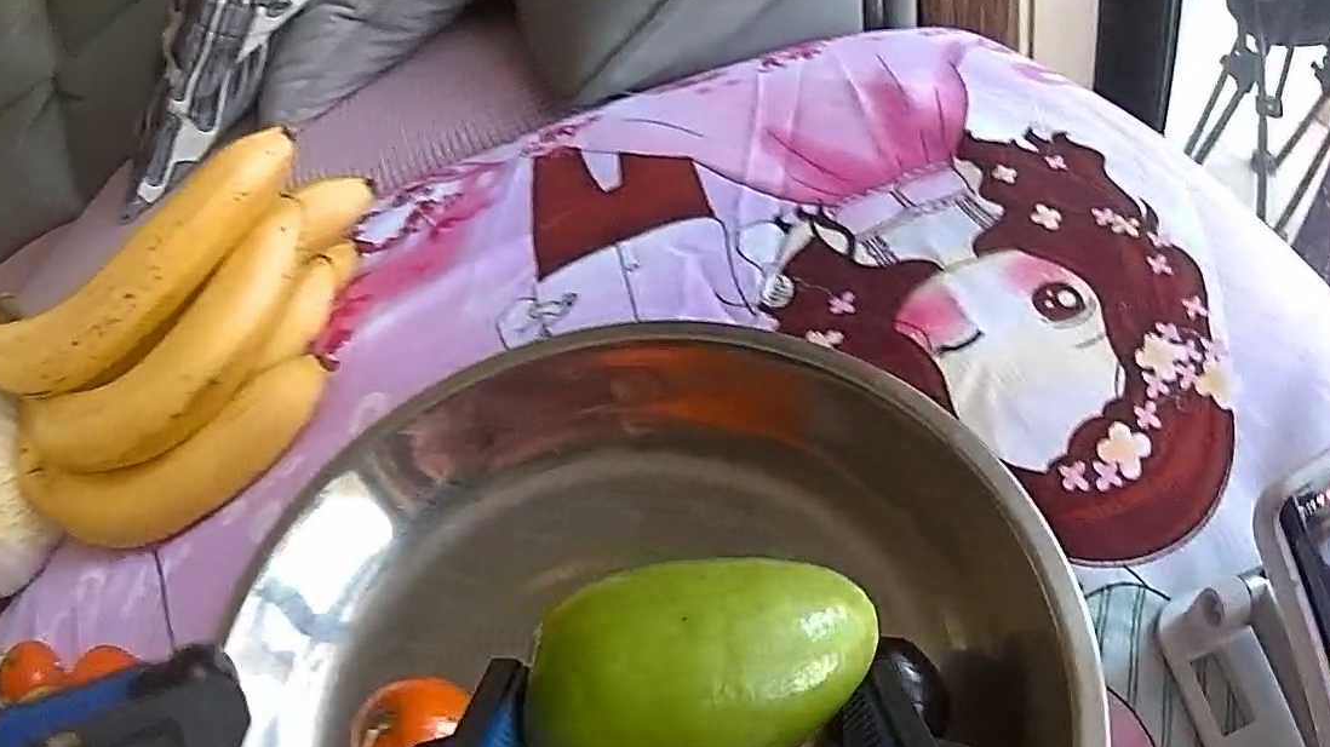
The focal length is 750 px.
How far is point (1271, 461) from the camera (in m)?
0.177
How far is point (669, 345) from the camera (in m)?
0.218
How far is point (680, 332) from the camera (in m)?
0.217
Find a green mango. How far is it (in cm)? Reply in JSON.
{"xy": [678, 677], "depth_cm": 10.4}
